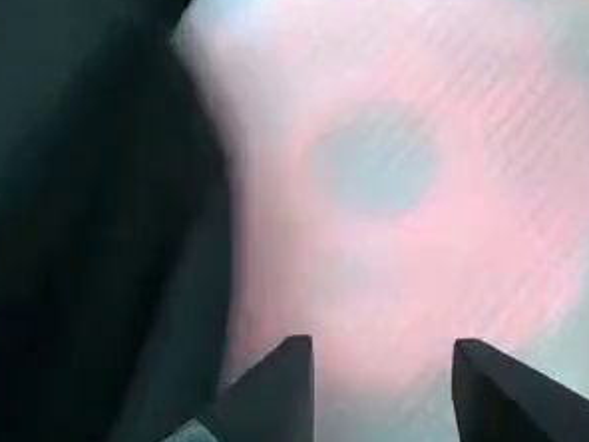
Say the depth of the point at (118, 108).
5.8 in

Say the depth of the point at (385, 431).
6.5 in

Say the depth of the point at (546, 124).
7.2 in

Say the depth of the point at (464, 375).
3.8 in

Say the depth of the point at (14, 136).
5.3 in

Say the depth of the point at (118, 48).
5.8 in

